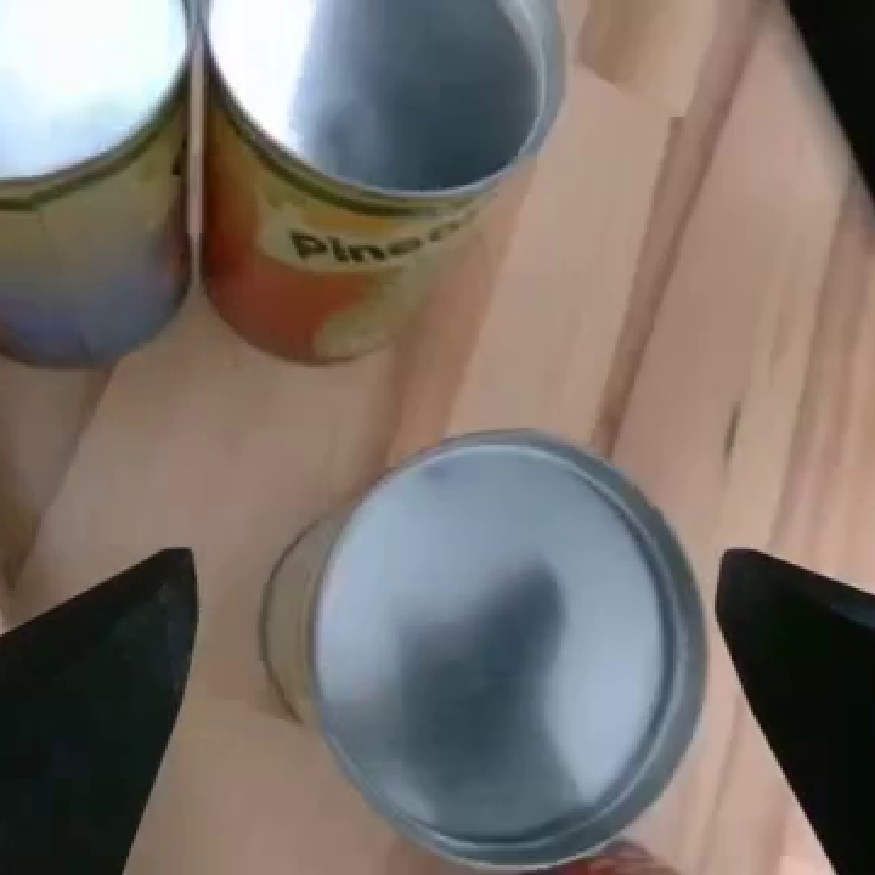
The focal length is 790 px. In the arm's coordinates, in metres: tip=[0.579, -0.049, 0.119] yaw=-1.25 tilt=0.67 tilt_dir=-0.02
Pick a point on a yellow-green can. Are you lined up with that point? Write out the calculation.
Yellow-green can: pixel (501, 645)
Going straight down, the gripper lands at: (446, 584)
Error right in the image ≈ 0.009 m
Error up in the image ≈ -0.009 m
Image right, in the arm's axes = (cos(yaw), sin(yaw)) = (cos(-1.25), sin(-1.25)) = (0.315, -0.949)
Image up, in the arm's axes = (-sin(yaw), cos(yaw)) = (0.949, 0.315)
Move = error right × image right + error up × image up = 0.009 × (0.315, -0.949) + (-0.009) × (0.949, 0.315) = (-0.006, -0.011) m
Goal = tip + move = (0.579, -0.049) + (-0.006, -0.011) = (0.573, -0.060) m
Length of the move = √((-0.006)² + (-0.011)²) = 0.013 m
Lined up (within 0.02 m)? 0.013 < 0.02, so yes
